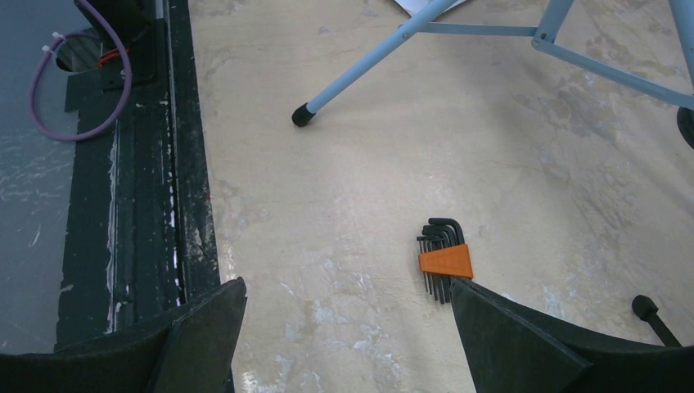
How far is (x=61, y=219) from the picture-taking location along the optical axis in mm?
373

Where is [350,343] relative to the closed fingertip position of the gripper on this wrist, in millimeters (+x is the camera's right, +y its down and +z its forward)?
(0, 88, 162)

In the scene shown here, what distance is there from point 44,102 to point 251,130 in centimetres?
28.1

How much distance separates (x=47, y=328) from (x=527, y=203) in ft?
1.547

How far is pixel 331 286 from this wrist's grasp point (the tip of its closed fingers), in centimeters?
19.2

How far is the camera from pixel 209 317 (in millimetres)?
107

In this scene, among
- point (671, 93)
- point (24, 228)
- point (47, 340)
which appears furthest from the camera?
point (24, 228)

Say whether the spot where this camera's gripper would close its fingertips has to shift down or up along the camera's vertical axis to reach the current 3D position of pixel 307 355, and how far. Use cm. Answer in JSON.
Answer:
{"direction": "down", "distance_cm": 9.8}

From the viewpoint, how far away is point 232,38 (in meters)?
0.495

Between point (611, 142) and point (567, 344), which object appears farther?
point (611, 142)

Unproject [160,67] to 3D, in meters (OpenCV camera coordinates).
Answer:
(-0.258, -0.179, 0.473)

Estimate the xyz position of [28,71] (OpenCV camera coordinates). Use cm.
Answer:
(-44.2, -17.5, 47.7)

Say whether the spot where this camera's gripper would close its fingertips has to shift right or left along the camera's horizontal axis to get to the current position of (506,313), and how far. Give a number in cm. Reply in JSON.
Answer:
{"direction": "right", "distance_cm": 4.4}

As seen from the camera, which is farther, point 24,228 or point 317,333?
point 24,228

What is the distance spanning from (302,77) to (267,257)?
23.8 cm

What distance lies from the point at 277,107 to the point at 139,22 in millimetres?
244

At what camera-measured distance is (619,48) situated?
1.440ft

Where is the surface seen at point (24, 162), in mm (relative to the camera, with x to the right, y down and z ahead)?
(-384, -44, 410)

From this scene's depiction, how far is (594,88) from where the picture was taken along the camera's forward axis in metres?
0.414

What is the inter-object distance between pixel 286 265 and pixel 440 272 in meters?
0.146

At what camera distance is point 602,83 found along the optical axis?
416 millimetres

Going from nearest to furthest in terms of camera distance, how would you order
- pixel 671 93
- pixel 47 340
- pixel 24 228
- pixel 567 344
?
pixel 567 344
pixel 671 93
pixel 47 340
pixel 24 228

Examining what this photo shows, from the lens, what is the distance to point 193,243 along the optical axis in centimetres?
36.1

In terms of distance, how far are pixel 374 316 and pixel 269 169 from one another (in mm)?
194

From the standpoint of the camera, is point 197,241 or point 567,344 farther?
point 197,241

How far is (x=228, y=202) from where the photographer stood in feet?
1.244

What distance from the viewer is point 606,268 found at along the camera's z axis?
1.056 feet
